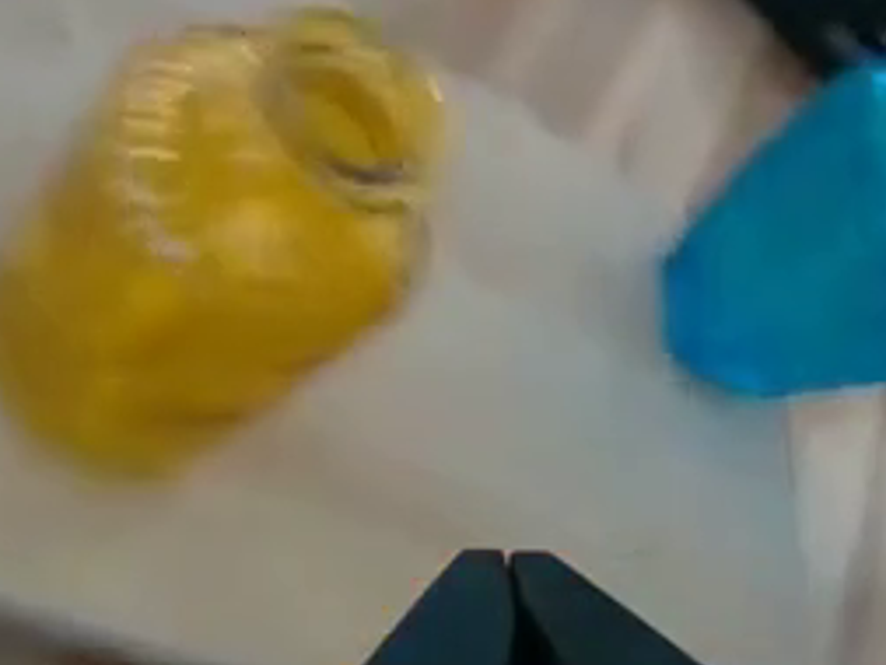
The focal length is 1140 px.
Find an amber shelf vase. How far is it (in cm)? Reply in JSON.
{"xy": [208, 239], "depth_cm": 17.2}
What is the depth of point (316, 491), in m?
0.26
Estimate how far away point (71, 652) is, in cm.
26.3
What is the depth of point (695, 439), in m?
0.35
